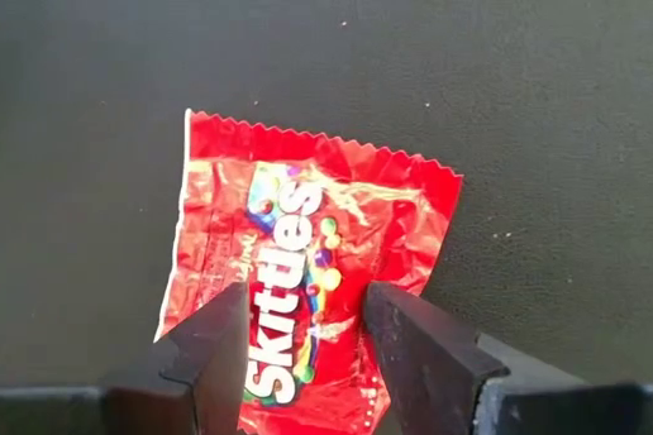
Work out how far the red candy packet at (308, 254) is from the camera's viewpoint.

Estimated at 10.3 cm.

How much left-right adjustment before the fingers are lined up with the red candy packet at (308, 254)?

About 0.3 cm to the left, I think.

